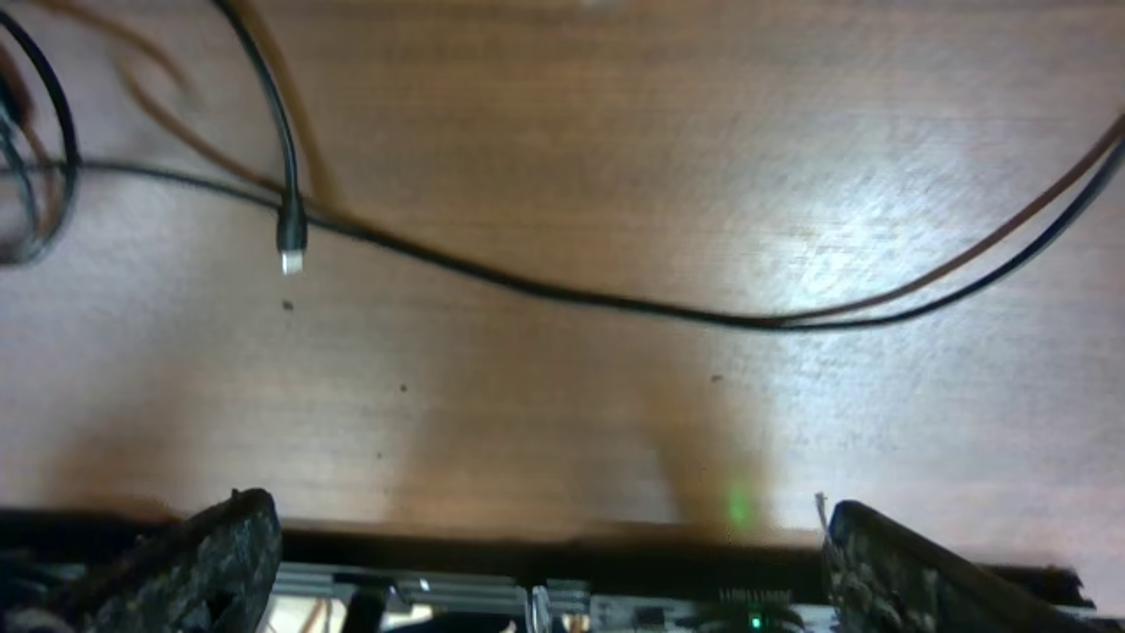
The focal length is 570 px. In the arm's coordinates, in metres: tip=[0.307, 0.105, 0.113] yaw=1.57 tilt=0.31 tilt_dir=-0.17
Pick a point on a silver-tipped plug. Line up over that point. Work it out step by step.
Silver-tipped plug: pixel (294, 255)
Going straight down, the gripper lands at: (580, 171)
Error right in the image ≈ -0.107 m
Error up in the image ≈ -0.038 m
Image right, in the arm's axes = (cos(yaw), sin(yaw)) = (cos(1.57), sin(1.57)) = (0.001, 1.000)
Image up, in the arm's axes = (-sin(yaw), cos(yaw)) = (-1.000, 0.001)
Move = error right × image right + error up × image up = -0.107 × (0.001, 1.000) + (-0.038) × (-1.000, 0.001) = (0.038, -0.107) m
Target = tip + move = (0.307, 0.105) + (0.038, -0.107) = (0.345, -0.002) m
Distance to move = √(0.038² + (-0.107)²) = 0.114 m
Lined up already (within 0.02 m)? 0.114 ≥ 0.02, so no
